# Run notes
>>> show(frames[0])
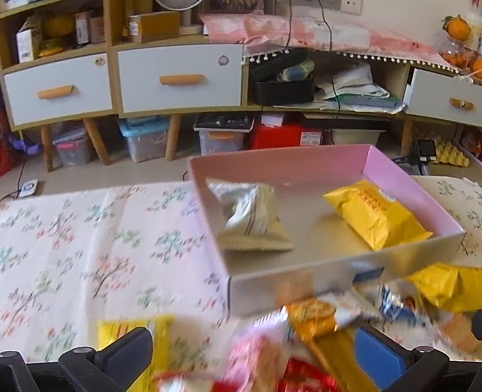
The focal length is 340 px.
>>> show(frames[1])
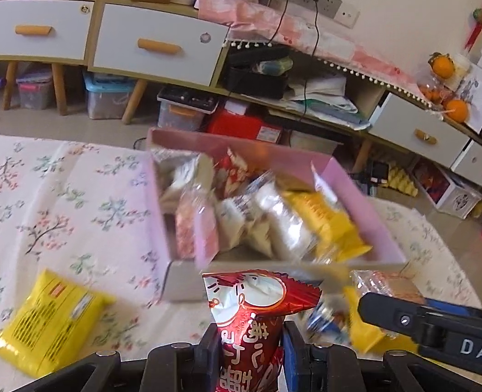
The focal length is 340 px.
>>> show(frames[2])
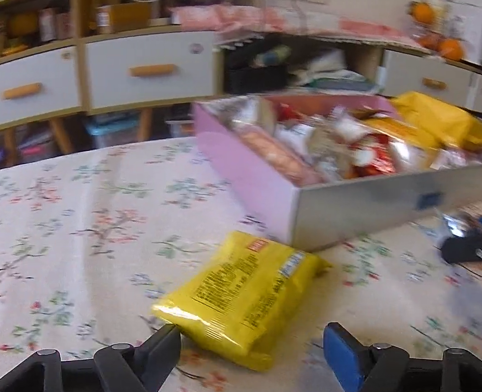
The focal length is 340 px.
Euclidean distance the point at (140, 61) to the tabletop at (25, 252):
0.804 meters
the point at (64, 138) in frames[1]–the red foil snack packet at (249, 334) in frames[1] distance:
1.003 meters
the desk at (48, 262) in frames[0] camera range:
0.313 meters
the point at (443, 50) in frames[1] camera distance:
1.221 meters
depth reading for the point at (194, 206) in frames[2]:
0.255 meters
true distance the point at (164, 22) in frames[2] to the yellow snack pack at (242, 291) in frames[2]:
1.001 meters
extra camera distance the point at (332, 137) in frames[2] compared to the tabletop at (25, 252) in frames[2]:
0.046 meters
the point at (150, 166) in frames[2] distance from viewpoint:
0.314 meters
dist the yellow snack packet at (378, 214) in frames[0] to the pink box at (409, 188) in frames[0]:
0.102 meters
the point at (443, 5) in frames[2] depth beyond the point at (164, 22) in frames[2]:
0.229 meters
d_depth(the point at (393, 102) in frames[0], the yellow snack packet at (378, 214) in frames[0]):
0.742 meters
